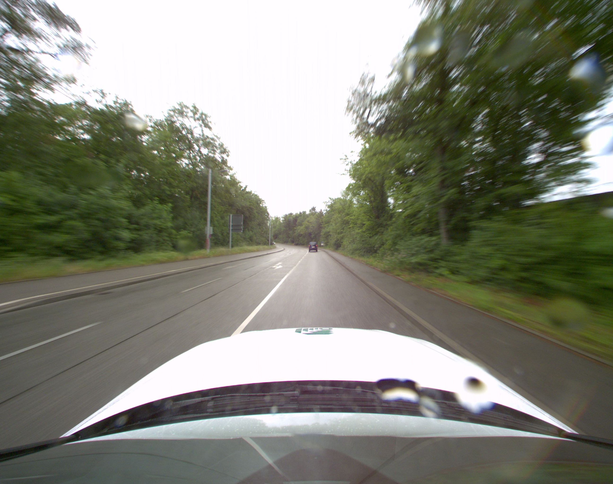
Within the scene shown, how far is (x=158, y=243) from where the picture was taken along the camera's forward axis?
18303mm

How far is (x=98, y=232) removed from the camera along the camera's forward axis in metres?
12.3

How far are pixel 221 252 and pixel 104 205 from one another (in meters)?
13.0

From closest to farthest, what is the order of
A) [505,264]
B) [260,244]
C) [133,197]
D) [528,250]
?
[528,250], [505,264], [133,197], [260,244]

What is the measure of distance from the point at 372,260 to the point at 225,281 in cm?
1013

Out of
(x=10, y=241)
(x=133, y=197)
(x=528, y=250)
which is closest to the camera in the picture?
(x=528, y=250)

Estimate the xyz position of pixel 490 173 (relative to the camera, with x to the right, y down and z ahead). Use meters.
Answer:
(6.85, -2.53, 8.76)

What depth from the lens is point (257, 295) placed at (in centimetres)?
669

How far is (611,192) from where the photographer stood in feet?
22.2

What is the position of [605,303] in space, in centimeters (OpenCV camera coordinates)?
(509, 106, 396)

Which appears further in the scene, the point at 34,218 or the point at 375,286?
the point at 34,218

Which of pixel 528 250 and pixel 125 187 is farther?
pixel 125 187

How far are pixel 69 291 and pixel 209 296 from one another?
428 cm

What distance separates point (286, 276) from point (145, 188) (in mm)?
17961

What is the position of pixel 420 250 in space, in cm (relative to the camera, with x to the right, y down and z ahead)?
(488, 44, 1018)

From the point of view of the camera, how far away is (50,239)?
388 inches

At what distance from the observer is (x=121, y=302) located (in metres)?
5.98

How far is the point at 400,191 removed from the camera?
1406 centimetres

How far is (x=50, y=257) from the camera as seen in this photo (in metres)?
10.8

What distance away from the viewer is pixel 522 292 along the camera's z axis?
5311mm

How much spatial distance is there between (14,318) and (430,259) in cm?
1195

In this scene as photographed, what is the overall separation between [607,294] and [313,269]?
10.9m

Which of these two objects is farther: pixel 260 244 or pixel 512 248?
pixel 260 244
